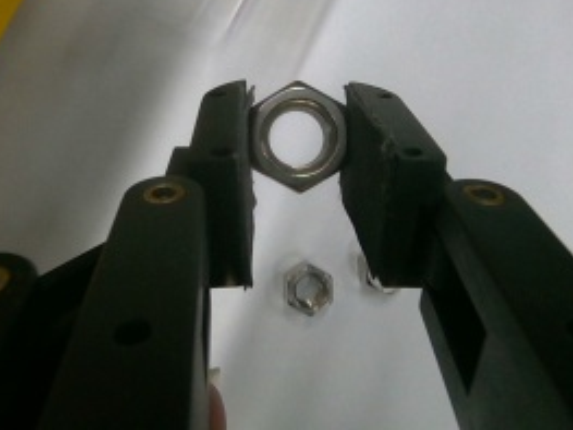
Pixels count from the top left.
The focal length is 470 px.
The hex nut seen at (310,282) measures 21 mm across.
